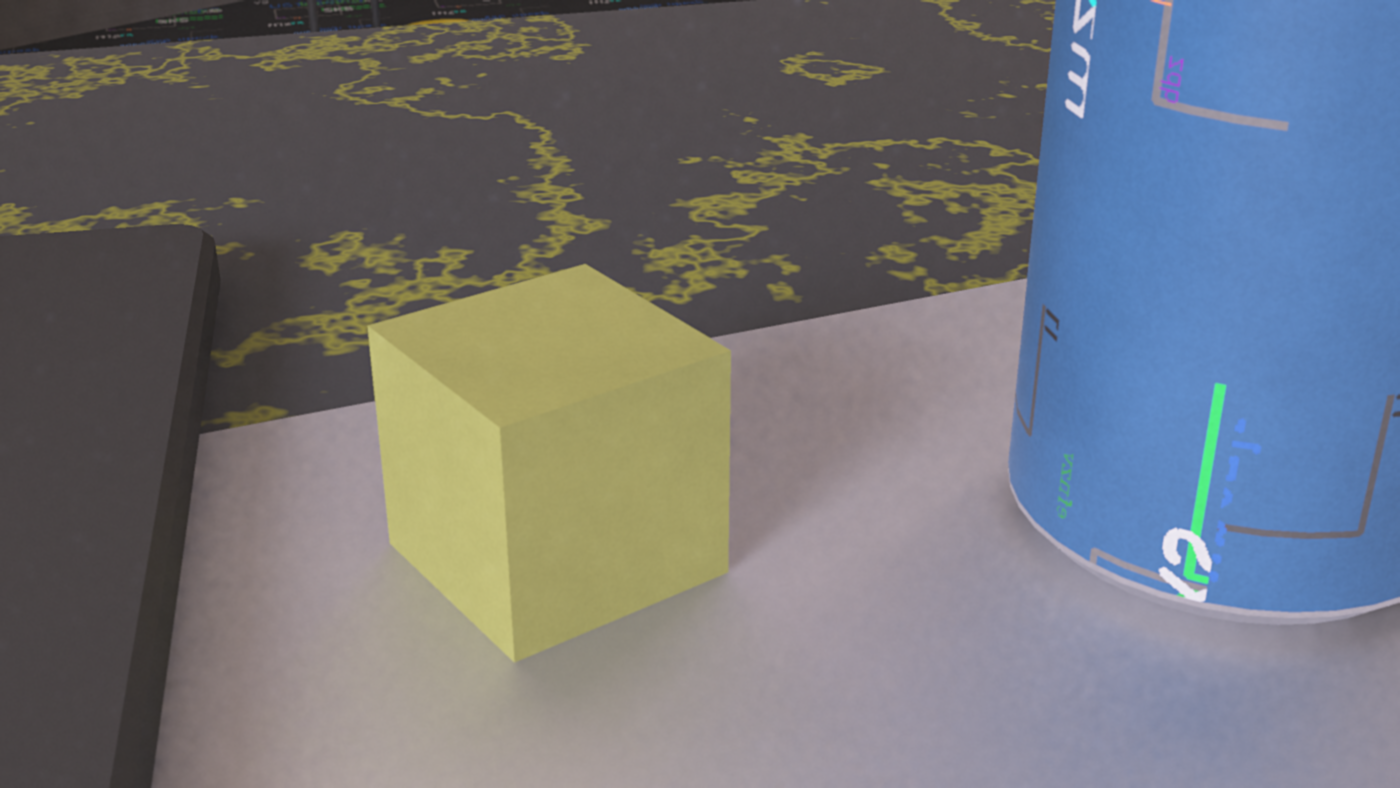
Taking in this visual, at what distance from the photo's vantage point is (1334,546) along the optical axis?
218 millimetres

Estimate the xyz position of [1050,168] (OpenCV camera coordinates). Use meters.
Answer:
(0.047, -0.031, 0.225)

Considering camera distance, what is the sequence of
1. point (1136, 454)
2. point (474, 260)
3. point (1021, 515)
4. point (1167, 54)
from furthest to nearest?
point (474, 260)
point (1021, 515)
point (1136, 454)
point (1167, 54)

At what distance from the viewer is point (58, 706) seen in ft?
0.64

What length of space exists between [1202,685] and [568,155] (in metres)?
0.22

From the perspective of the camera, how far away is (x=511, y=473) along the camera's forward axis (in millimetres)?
208

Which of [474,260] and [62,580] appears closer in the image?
[62,580]

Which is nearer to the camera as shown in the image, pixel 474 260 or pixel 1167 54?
pixel 1167 54

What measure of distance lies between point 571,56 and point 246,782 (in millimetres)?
301

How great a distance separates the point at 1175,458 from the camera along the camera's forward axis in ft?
0.72

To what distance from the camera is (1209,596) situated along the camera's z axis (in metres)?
0.22

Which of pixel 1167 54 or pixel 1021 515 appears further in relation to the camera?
pixel 1021 515

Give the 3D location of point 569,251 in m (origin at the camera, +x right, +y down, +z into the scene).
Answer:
(-0.027, -0.029, 0.344)

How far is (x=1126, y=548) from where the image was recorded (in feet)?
0.75

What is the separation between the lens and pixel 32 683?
7.80 inches

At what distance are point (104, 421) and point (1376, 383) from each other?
0.18 m

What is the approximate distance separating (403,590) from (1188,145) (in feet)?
0.40

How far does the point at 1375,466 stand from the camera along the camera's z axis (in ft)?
0.70

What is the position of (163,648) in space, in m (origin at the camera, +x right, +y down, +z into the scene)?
(-0.069, 0.033, 0.215)

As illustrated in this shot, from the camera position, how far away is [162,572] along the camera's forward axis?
222 mm

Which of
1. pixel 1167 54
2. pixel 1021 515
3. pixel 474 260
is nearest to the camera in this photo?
pixel 1167 54

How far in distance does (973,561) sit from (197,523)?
0.12 meters
